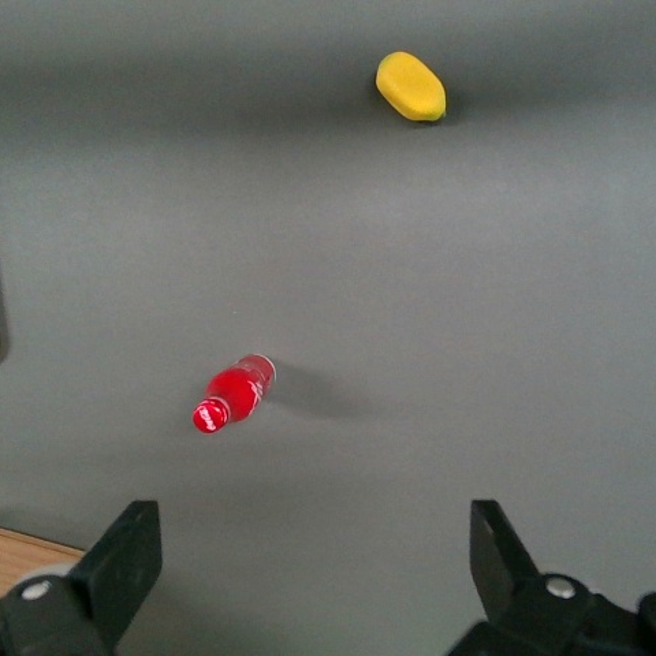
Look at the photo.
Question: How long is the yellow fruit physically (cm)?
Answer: 8.2

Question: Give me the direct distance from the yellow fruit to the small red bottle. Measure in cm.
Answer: 34.5

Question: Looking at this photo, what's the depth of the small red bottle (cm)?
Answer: 49.1

